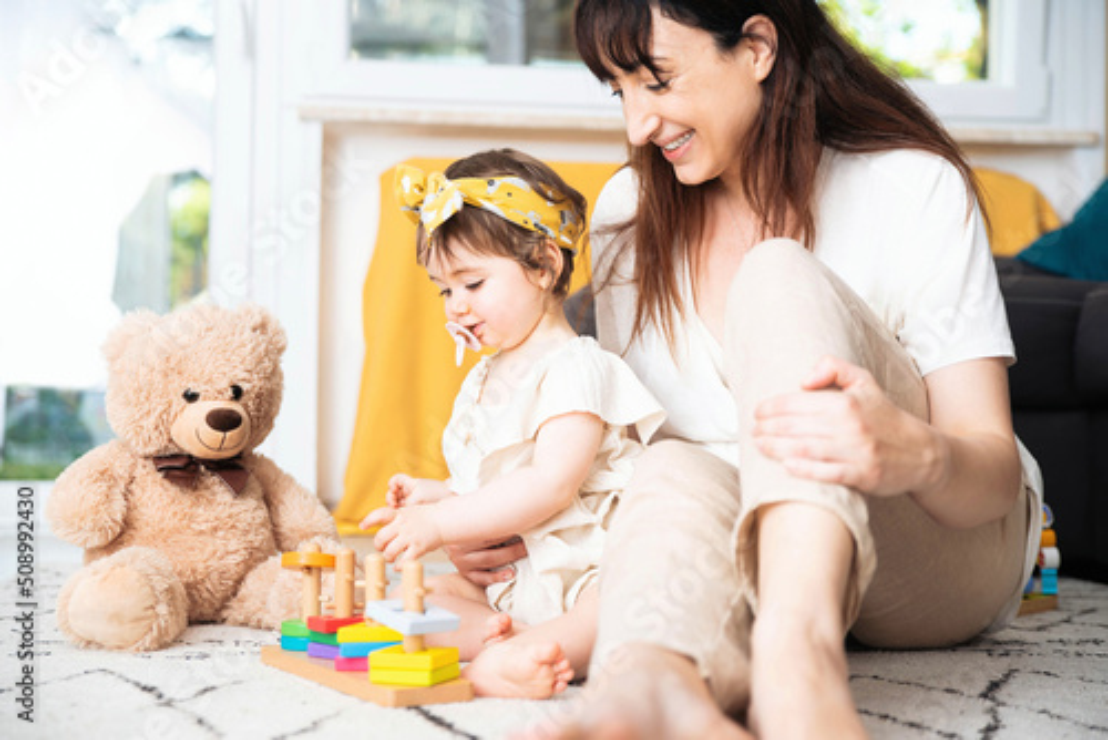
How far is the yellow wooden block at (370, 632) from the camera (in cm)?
97.3
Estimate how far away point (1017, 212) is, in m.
2.494
